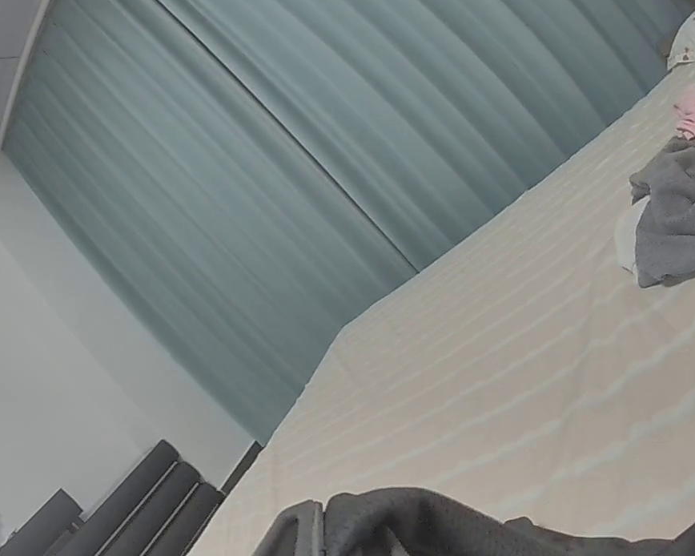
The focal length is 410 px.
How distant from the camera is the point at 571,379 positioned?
44.5 centimetres

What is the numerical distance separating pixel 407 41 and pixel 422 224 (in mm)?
746

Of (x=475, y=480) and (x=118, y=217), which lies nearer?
(x=475, y=480)

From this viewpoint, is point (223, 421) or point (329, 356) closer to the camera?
point (329, 356)

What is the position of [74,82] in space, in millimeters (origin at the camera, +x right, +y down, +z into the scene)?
(-1569, -1162, 1996)

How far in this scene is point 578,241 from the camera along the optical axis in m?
0.712

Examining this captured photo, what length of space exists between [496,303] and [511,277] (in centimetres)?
8.1

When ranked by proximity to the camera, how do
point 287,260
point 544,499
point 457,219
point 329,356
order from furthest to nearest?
1. point 287,260
2. point 457,219
3. point 329,356
4. point 544,499

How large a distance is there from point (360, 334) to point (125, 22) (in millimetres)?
1950

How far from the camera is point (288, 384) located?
2.371m

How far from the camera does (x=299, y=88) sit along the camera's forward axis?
1685 millimetres

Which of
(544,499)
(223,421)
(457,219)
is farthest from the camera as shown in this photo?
(223,421)

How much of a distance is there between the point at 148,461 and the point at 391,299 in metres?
1.728

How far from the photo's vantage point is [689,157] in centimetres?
41.5

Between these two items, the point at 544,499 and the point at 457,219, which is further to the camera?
the point at 457,219

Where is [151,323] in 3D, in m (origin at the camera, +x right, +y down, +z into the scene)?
(-1.287, 0.294, 2.544)

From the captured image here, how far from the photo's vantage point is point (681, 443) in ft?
0.881

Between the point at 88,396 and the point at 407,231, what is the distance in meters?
2.219

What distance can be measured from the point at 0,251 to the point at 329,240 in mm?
2104

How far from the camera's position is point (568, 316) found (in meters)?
0.552

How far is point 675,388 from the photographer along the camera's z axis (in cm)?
31.5

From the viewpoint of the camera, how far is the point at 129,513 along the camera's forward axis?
1864 millimetres

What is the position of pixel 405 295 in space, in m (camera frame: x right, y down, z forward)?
(0.197, 0.058, 1.403)
